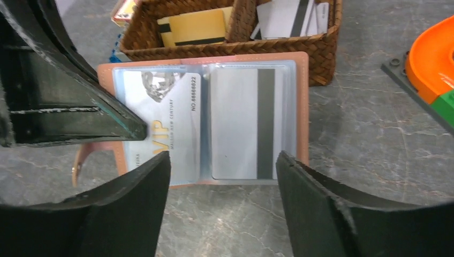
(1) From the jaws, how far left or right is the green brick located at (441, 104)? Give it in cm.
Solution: Close to 19.5 cm to the right.
